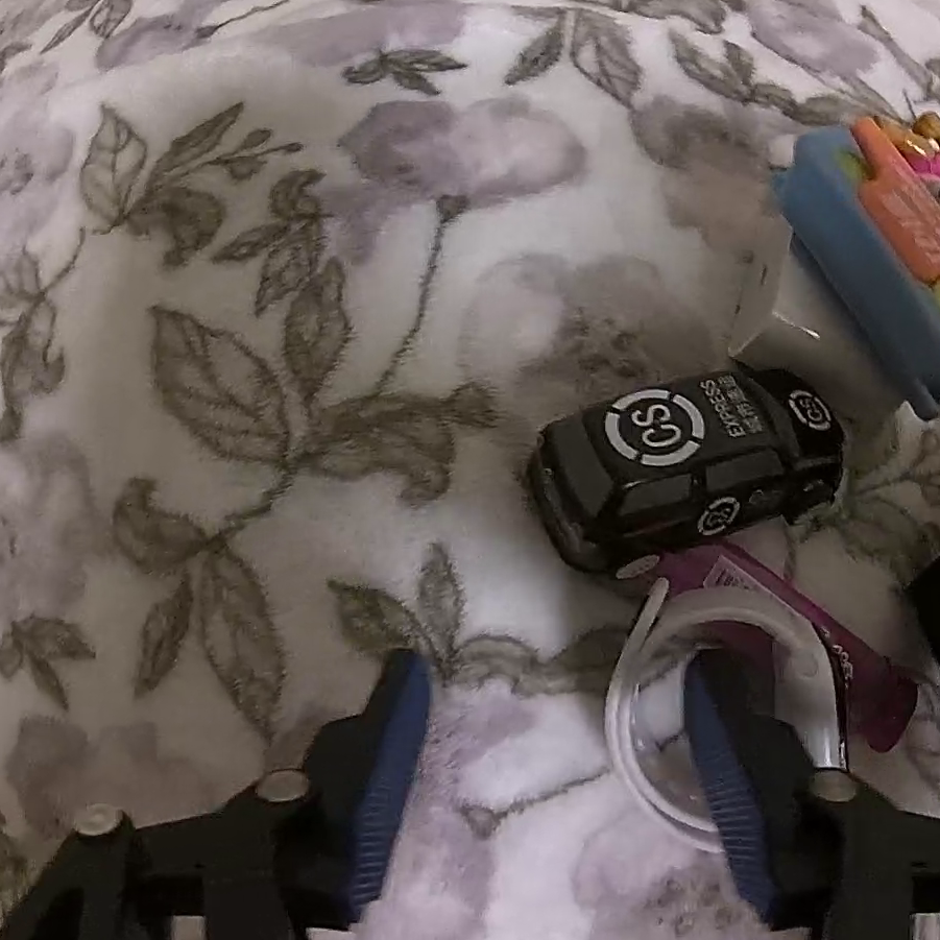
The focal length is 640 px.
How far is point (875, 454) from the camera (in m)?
0.157
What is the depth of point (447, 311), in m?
0.149
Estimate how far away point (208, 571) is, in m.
0.131
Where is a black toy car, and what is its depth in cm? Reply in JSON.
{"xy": [648, 474], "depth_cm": 11.4}
